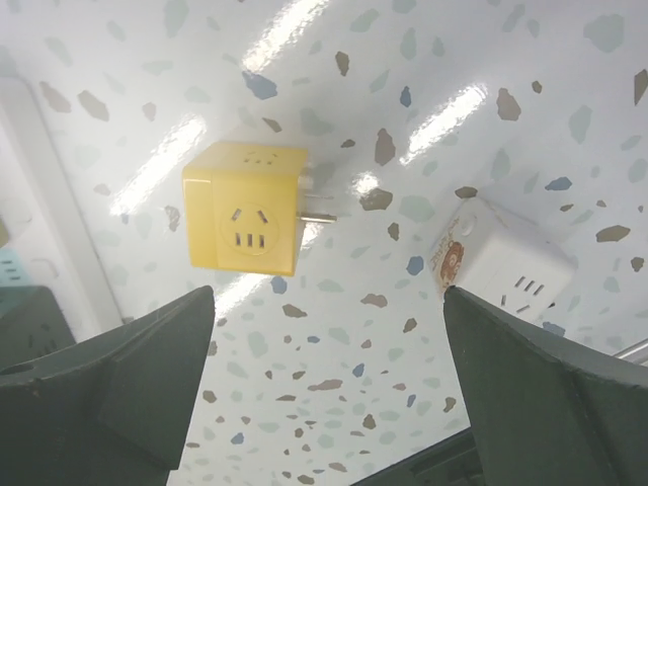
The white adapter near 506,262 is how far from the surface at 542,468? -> 0.148 m
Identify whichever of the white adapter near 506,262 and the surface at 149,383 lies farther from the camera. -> The white adapter near 506,262
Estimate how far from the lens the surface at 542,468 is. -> 0.081 m
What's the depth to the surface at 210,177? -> 0.196 m
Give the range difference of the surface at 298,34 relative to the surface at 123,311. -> -0.098 m
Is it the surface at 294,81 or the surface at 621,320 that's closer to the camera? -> The surface at 294,81
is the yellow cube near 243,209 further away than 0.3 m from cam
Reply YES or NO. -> NO
